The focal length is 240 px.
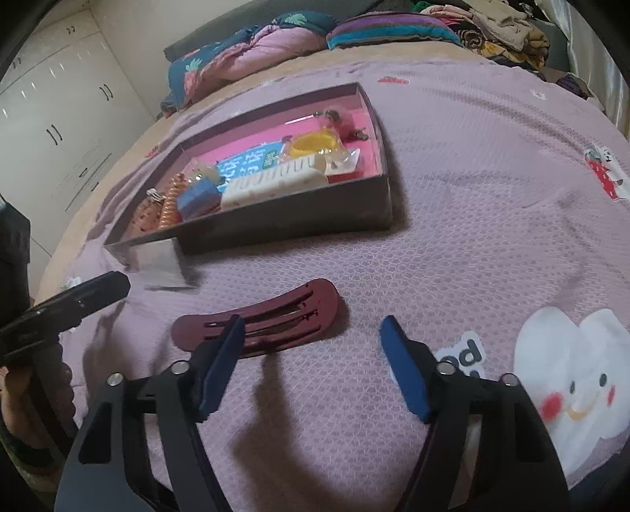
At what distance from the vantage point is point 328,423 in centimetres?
9.5

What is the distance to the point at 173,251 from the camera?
160 mm

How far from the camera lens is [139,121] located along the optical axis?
186.4cm

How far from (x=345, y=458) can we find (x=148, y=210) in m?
0.286

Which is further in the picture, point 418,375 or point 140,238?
point 140,238

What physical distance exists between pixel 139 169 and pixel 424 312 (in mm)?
551

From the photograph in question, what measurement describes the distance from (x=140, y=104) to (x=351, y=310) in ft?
10.432

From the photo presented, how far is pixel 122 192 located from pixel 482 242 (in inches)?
22.62

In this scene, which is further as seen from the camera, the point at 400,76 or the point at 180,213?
the point at 400,76

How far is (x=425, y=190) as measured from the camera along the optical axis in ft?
0.500

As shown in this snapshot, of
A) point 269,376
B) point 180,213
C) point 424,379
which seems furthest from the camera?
point 180,213

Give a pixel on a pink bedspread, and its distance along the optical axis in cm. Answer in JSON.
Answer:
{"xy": [453, 244], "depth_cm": 12.3}

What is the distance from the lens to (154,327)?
16.3cm

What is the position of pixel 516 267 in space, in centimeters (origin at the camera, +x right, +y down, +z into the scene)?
(11.5, 0.5, 10.0)

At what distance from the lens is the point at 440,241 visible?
127 millimetres

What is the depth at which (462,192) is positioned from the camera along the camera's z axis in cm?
14.0

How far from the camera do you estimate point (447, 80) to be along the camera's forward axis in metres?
0.269

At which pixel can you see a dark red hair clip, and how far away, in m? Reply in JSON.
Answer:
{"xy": [276, 319], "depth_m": 0.133}

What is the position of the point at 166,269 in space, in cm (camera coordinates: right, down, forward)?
(-12.0, 0.8, 17.2)
